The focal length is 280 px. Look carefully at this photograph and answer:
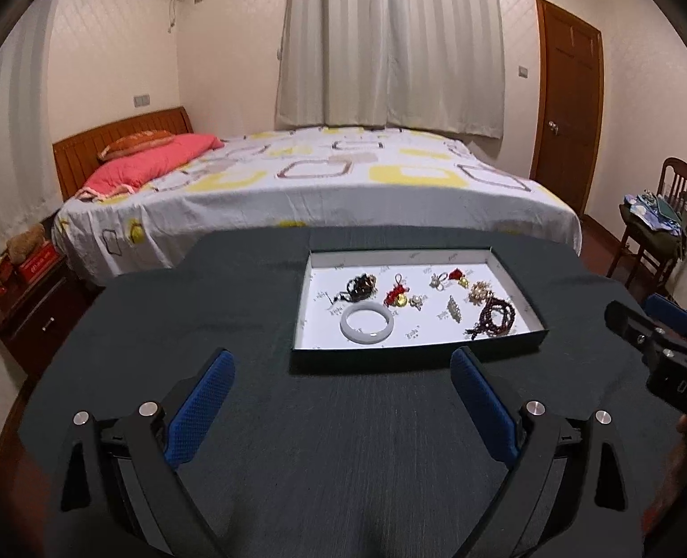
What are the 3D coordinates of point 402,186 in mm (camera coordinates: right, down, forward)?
(139, -217, 616)

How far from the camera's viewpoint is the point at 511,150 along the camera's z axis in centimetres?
172.9

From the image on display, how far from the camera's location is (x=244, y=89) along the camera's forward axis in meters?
1.63

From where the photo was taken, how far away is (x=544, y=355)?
290 mm

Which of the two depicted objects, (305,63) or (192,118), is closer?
(305,63)

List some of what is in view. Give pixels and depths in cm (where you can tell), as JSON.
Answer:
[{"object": "dark-walled tray", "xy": [415, 347]}, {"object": "white bangle", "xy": [366, 323]}, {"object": "bedsheet", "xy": [325, 183], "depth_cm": 65.2}, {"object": "worktop", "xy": [298, 434], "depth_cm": 24.0}, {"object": "dark desk", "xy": [343, 456], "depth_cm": 22.0}]

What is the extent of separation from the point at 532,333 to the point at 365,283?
0.803 feet

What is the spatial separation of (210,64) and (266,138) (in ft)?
3.17

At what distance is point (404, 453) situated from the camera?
0.720ft

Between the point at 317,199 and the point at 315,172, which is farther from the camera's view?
the point at 315,172

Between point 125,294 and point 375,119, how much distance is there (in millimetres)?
1795

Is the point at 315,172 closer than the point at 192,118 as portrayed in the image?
Yes

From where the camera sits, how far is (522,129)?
1604mm

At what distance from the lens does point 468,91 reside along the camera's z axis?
4.780 feet

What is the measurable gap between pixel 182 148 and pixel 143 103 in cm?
76.4

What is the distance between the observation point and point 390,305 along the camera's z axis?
0.39 meters

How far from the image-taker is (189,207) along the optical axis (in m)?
0.68

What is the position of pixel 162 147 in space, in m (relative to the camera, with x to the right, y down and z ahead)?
(-0.952, -0.685, 1.096)
